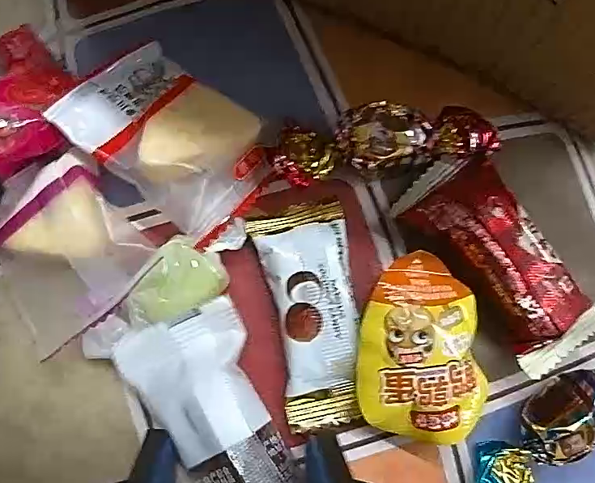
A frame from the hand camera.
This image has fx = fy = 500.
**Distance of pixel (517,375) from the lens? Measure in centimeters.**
I'd estimate 12.9cm.

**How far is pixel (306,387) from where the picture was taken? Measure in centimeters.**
The depth is 11.8cm.

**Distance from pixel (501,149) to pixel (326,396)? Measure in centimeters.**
approx 9.2cm

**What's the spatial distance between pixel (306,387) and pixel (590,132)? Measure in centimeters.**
Roughly 12.1cm in a straight line.

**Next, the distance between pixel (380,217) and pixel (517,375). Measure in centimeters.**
About 6.0cm.

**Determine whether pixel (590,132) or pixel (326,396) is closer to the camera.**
Pixel (326,396), by the look of it.

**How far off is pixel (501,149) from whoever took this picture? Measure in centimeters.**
Depth: 14.5cm.

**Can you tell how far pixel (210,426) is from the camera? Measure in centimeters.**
Somewhere near 10.7cm.

